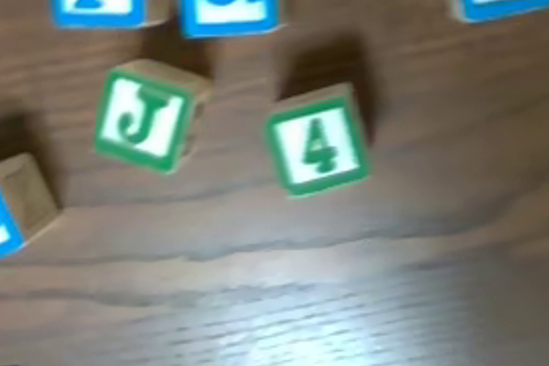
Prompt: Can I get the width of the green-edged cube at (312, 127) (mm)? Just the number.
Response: 32

